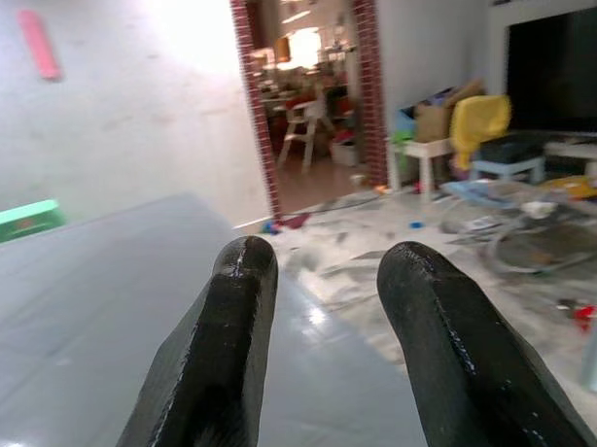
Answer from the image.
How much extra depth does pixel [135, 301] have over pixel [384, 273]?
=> approx. 14.0 in
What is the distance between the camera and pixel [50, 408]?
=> approx. 12.5 in
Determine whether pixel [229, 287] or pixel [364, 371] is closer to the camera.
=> pixel [229, 287]
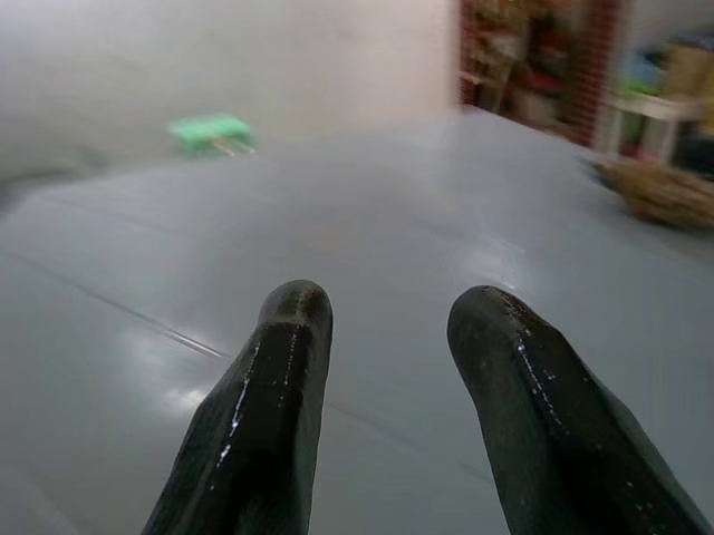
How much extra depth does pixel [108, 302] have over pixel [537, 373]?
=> approx. 12.4 in
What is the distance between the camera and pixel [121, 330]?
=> approx. 13.5 in
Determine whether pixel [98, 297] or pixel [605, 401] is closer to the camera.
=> pixel [605, 401]
